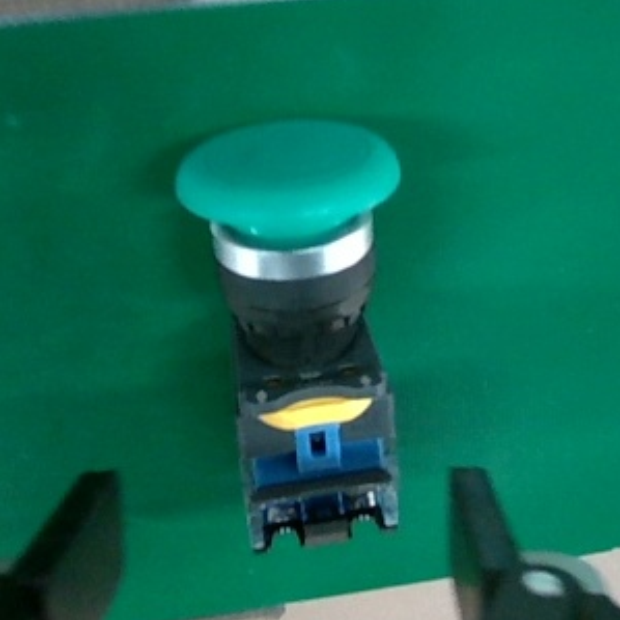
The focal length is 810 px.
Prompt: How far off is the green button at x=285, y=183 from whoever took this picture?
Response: The camera is 5.7 in from the green button at x=285, y=183.

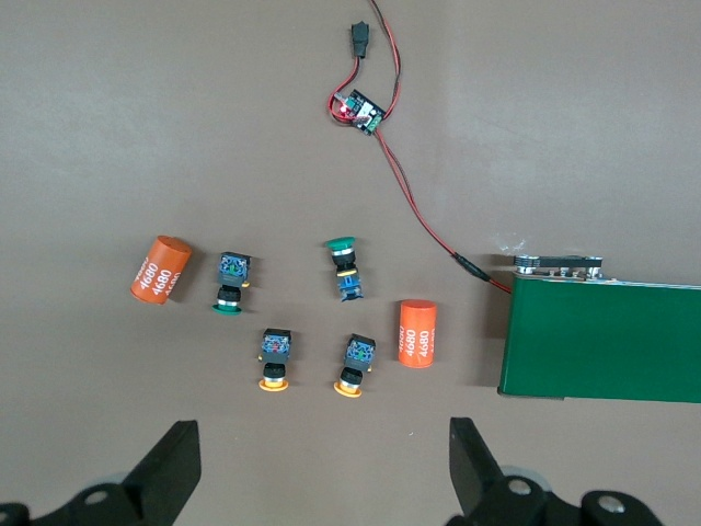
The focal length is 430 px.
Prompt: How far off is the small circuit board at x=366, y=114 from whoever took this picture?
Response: The camera is 20.6 in from the small circuit board at x=366, y=114.

